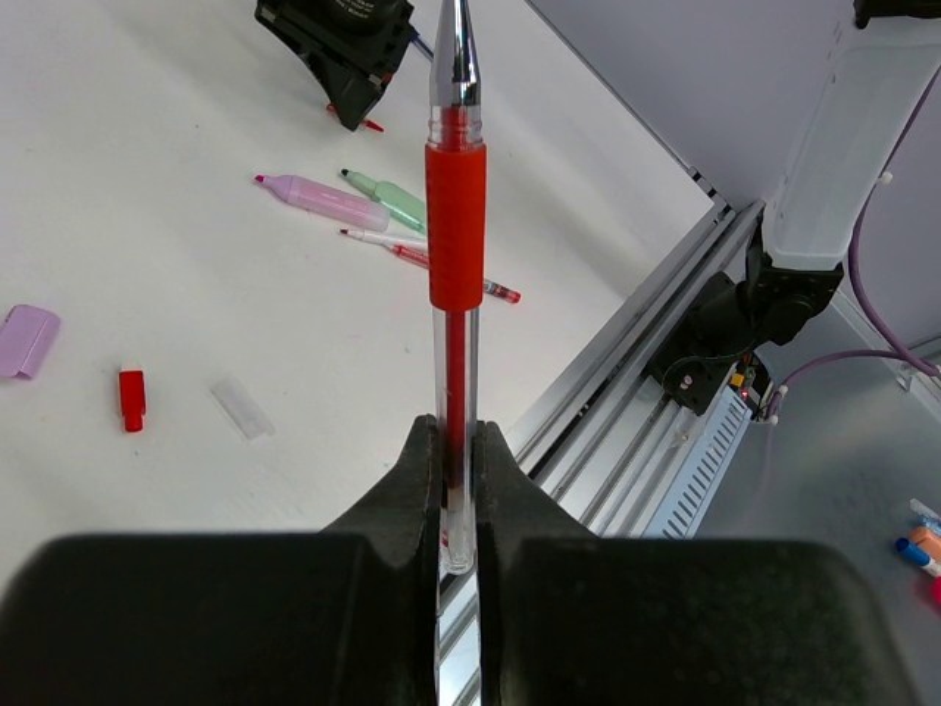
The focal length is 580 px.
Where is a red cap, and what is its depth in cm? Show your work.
Location: (128, 378)
Edge pixels: (132, 371), (132, 431)
Apparent size = 431 - 371 = 60 px
Physical size ≈ 3.4 cm
Distance = focal length * physical size / apparent size = 580 * 3.4 / 60 = 32.9 cm
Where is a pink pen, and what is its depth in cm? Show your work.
Location: (299, 191)
Edge pixels: (256, 178), (388, 221)
Apparent size = sqrt((388 - 256)^2 + (221 - 178)^2) = 139 px
Physical size ≈ 10.2 cm
Distance = focal length * physical size / apparent size = 580 * 10.2 / 139 = 42.6 cm
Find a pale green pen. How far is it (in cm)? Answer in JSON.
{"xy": [406, 209], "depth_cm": 47.0}
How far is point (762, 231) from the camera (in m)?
0.474
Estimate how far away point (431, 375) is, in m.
0.424
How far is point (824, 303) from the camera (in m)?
0.467
